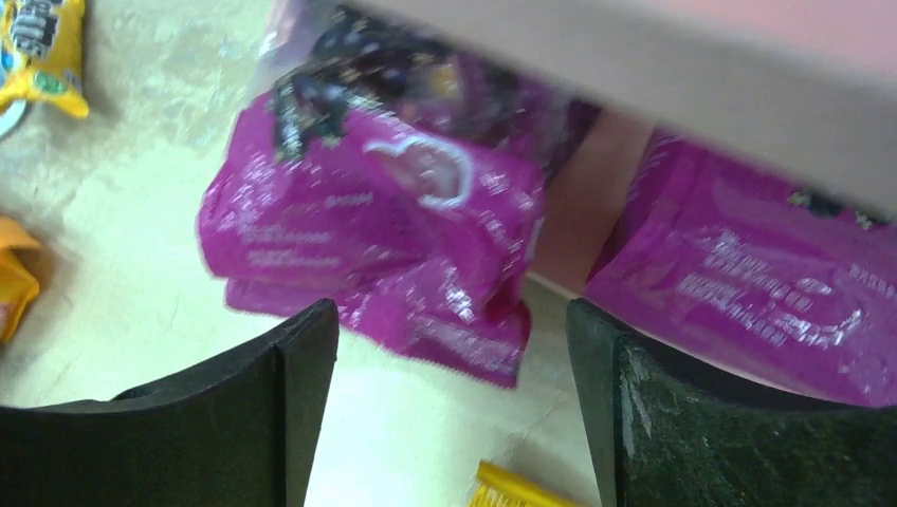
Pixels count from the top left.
Would shoving the packet at (41, 21) rightward bring it closer to the middle of the picture? yes
Right or left: which direction should I push the packet at (41, 21) to widen its gap from the photo's centre line? left
